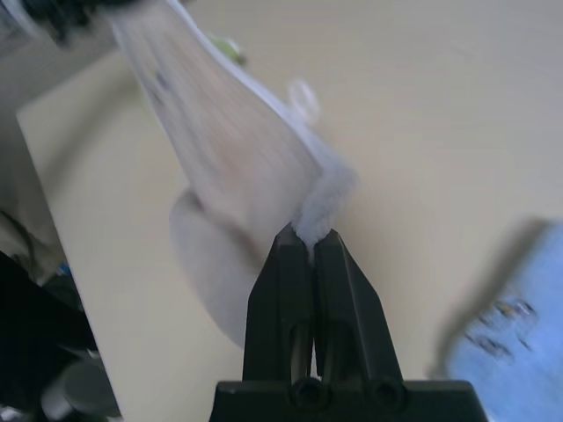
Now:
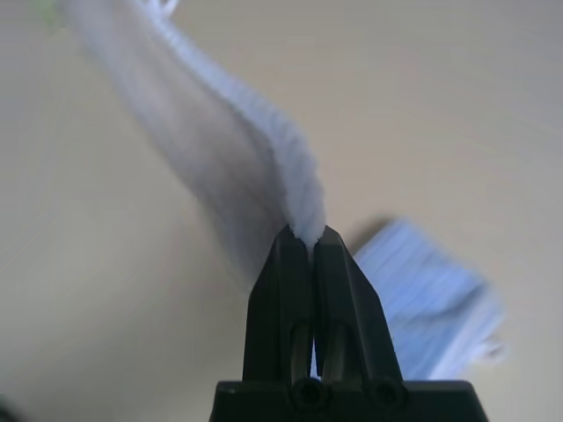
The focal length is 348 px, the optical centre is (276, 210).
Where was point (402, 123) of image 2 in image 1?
[537, 116]
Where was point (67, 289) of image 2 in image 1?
[229, 359]
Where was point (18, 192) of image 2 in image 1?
[172, 274]
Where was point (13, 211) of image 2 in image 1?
[173, 292]
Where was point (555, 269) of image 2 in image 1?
out of view
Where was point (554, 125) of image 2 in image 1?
out of view
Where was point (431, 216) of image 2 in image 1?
out of view
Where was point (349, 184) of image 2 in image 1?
[491, 200]
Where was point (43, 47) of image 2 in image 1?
[168, 144]
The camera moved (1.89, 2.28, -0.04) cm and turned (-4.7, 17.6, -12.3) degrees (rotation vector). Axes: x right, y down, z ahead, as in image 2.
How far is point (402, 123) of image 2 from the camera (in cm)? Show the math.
Match in image 1: (537, 116)
Lens distortion: small
Without the rotation = (537, 116) rotated by (4.7, -17.6, 12.3) degrees = (415, 142)
Parallax in y = 142 - 123 = 19 px
Pixels from centre = 142 - 210 = -68 px
Depth = (focal length * move down - pixels from centre * move ahead) / parallax = (348 * 2.28 - (-68) * (-0.04)) / 19 = (793.44 - 2.72) / 19 = 790.72 / 19 = 41.6 cm
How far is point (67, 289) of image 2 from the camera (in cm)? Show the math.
Match in image 1: (229, 359)
Lens distortion: small
Without the rotation = (229, 359) rotated by (4.7, -17.6, 12.3) degrees = (84, 314)
Parallax in y = 314 - 289 = 25 px
Pixels from centre = 314 - 210 = 104 px
Depth = (focal length * move down - pixels from centre * move ahead) / parallax = (348 * 2.28 - 104 * (-0.04)) / 25 = (793.44 - (-4.16)) / 25 = 797.6 / 25 = 31.9 cm
